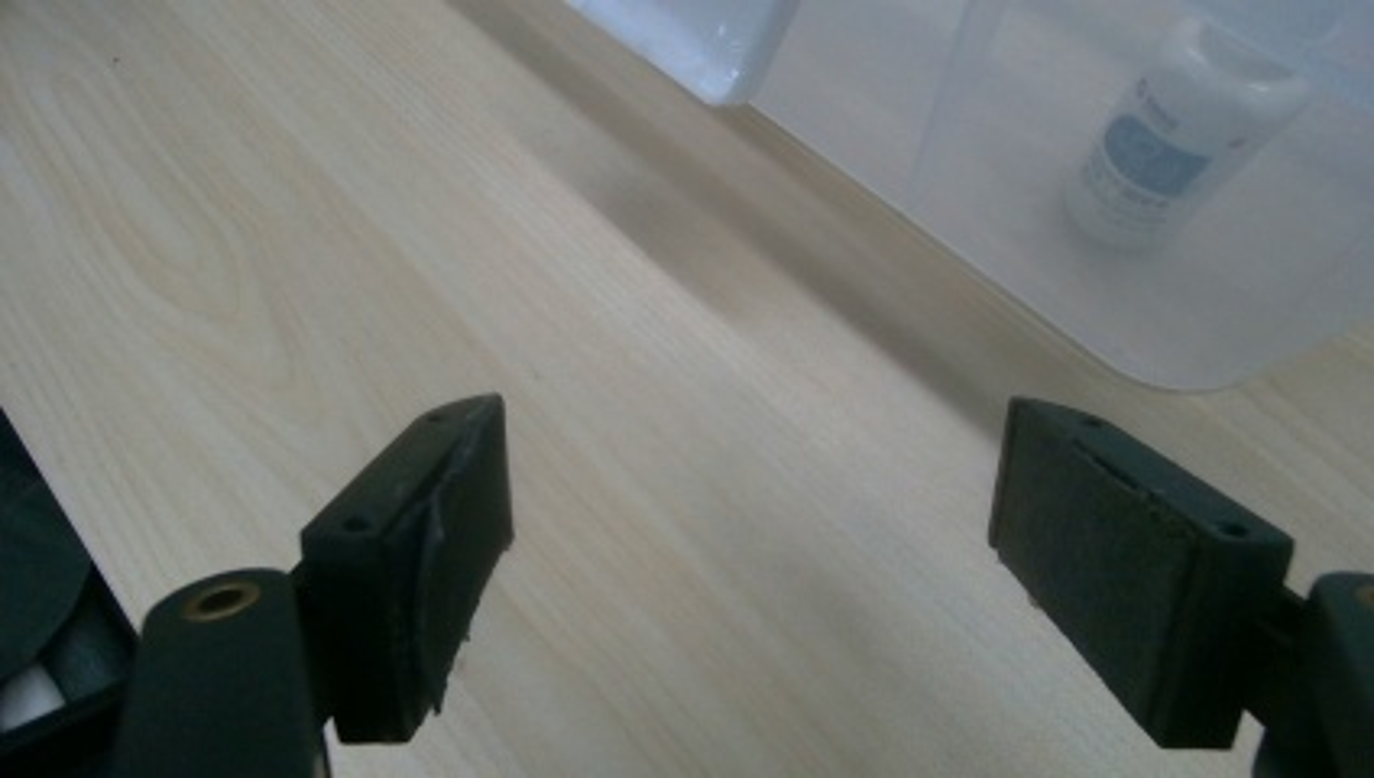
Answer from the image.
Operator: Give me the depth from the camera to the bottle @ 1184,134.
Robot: Somewhere near 14.7 cm.
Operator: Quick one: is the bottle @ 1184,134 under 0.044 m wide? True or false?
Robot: True
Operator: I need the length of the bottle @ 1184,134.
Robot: close to 5.6 cm
